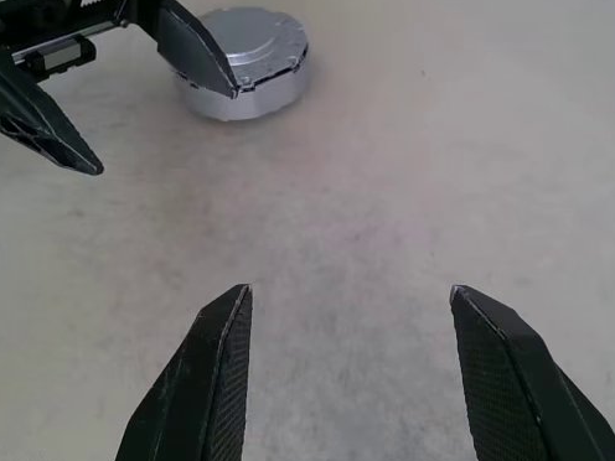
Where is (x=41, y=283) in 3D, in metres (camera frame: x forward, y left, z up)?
(0.221, 0.122, -0.024)

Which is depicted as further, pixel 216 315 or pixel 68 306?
pixel 68 306

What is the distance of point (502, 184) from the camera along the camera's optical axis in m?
0.245

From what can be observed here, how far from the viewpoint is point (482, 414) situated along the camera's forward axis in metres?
0.082

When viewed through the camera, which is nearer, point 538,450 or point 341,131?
point 538,450

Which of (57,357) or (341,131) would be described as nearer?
(57,357)

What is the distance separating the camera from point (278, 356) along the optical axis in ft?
0.634

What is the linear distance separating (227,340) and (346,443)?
10.9cm

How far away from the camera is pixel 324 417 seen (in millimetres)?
177

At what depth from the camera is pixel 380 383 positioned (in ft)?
0.602

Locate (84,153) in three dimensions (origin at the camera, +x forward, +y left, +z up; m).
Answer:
(0.165, 0.076, 0.026)

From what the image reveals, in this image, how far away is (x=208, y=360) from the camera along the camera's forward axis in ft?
0.246

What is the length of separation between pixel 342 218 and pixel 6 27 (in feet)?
0.530

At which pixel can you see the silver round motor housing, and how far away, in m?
[243, 63], 0.258 m

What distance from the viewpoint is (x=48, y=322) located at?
0.209 meters

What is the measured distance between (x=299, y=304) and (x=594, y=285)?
0.124 m

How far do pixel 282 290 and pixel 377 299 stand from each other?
4.1cm

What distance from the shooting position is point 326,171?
10.10 inches
